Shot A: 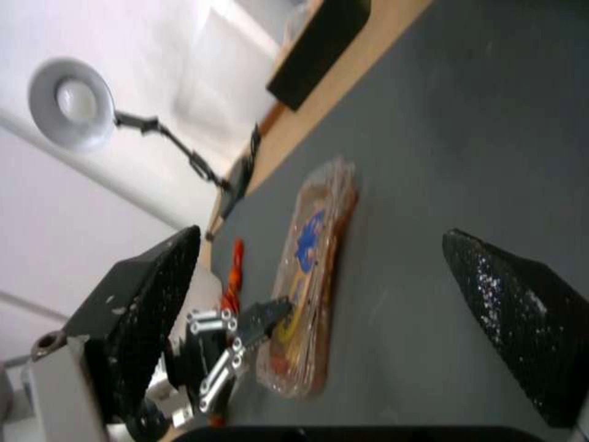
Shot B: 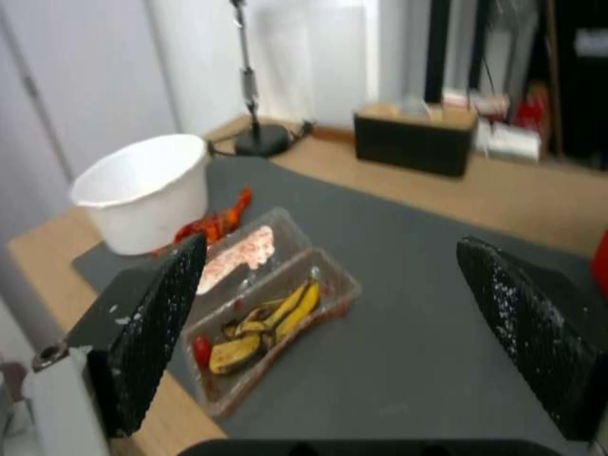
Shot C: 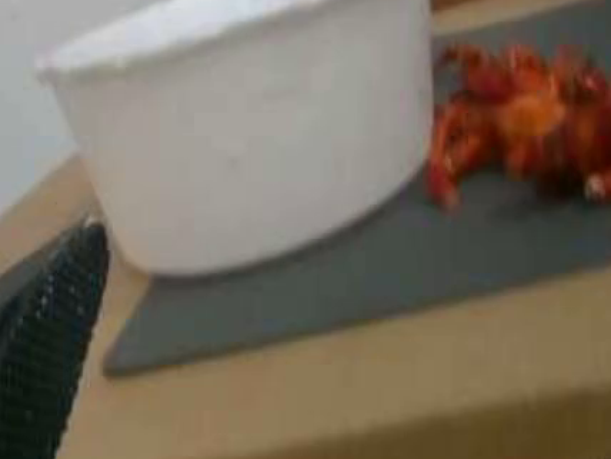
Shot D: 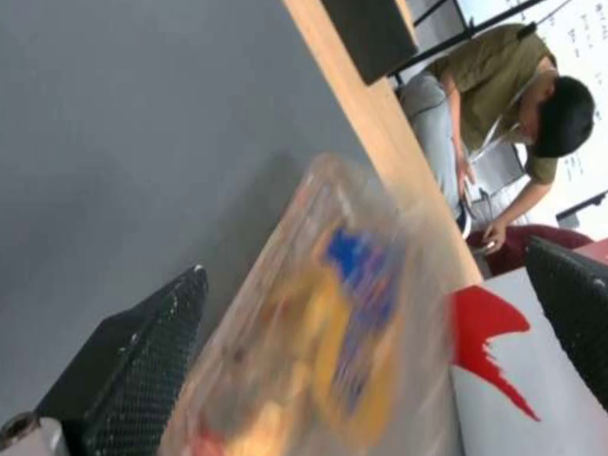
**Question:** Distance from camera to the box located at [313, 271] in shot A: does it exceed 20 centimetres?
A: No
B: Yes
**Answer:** B: Yes

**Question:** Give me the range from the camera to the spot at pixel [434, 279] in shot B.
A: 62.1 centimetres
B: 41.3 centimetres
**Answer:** B: 41.3 centimetres

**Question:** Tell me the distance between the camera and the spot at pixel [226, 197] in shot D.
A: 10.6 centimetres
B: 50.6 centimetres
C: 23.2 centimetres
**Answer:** C: 23.2 centimetres

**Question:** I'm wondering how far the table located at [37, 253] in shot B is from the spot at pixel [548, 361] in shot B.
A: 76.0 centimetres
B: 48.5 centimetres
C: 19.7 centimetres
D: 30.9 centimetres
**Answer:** A: 76.0 centimetres

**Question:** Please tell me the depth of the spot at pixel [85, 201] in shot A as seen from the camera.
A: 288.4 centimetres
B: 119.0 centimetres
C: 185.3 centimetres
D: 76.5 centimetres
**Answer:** B: 119.0 centimetres

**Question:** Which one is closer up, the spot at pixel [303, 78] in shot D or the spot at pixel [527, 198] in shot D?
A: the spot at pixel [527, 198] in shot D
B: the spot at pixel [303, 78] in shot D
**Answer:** B: the spot at pixel [303, 78] in shot D

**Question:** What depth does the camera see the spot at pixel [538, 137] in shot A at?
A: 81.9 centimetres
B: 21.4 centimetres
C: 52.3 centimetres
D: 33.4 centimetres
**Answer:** B: 21.4 centimetres

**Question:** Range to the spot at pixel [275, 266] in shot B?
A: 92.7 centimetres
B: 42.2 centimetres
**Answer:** B: 42.2 centimetres

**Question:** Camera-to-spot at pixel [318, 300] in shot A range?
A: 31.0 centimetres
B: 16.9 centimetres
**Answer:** A: 31.0 centimetres

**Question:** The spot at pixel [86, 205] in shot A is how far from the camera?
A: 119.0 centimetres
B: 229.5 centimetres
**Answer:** A: 119.0 centimetres

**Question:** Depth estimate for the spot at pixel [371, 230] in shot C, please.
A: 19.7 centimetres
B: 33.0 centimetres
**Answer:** B: 33.0 centimetres

